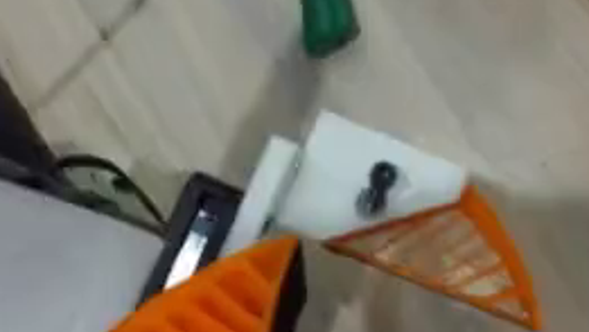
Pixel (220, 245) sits 262 millimeters from the camera.
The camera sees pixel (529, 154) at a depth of 421 millimeters.
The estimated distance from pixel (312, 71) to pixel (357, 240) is 195 millimeters.
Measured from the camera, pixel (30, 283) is 239 millimeters away.
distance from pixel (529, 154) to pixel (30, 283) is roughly 269 millimeters
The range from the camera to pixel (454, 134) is 432 millimeters.
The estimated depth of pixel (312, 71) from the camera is 453 millimeters.
